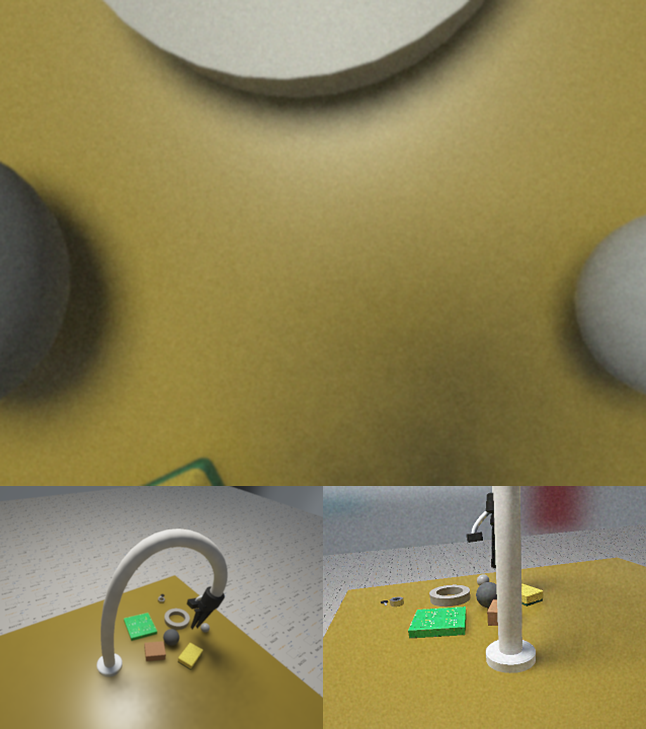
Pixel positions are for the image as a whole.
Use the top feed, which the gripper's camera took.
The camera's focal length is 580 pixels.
> Which one is more distant from the lens: the spot at pixel (x=34, y=429) or the spot at pixel (x=610, y=31)? Reply in plain English.
Between the spot at pixel (x=34, y=429) and the spot at pixel (x=610, y=31), the one lying at greater depth is the spot at pixel (x=34, y=429).
> Camera distance of the spot at pixel (x=11, y=90) (mm)? A rough figure will do. Reply in plain English.
Looking through the camera, the spot at pixel (x=11, y=90) is about 158mm away.
> For this image, determine the depth of the spot at pixel (x=344, y=322). Measure in mm. A rough figure will do. Reply in plain English.
The depth of the spot at pixel (x=344, y=322) is 153mm.
> What's the distance from my viewpoint to the spot at pixel (x=370, y=234) (mm)? A rough figure will do. Reply in plain English.
The spot at pixel (x=370, y=234) has a depth from the camera of 151mm.
> In this photo, does the spot at pixel (x=309, y=172) lie less than 80mm from the point the shot was taken from? Write 1 for yes and 0 for no.
0
> please estimate depth for the spot at pixel (x=619, y=465)
Measure in mm. A rough figure will do. Reply in plain English.
The depth of the spot at pixel (x=619, y=465) is 149mm.
> What's the as-the-crow-flies distance from the spot at pixel (x=309, y=172) to the spot at pixel (x=34, y=429) (mm)? A rough figure will do. Reply in plain English.
The estimated distance from the spot at pixel (x=34, y=429) to the spot at pixel (x=309, y=172) is 109mm.
> If you measured straight from the spot at pixel (x=619, y=465) to the spot at pixel (x=11, y=90) with a ruler, what would you get (mm)? A rough figure will do. Reply in plain English.
The distance separating the spot at pixel (x=619, y=465) and the spot at pixel (x=11, y=90) is roughly 187mm.
